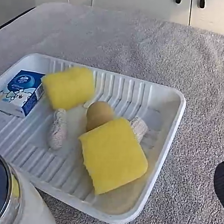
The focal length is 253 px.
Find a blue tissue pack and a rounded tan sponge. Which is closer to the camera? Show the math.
Blue tissue pack: at (22, 93), depth ≈ 34.4 cm
Rounded tan sponge: at (99, 114), depth ≈ 29.6 cm
Compare the depths: 29.6 < 34.4
Closer to the camera: rounded tan sponge
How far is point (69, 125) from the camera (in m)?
0.33
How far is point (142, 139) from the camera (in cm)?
30.7
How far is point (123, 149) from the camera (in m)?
0.24
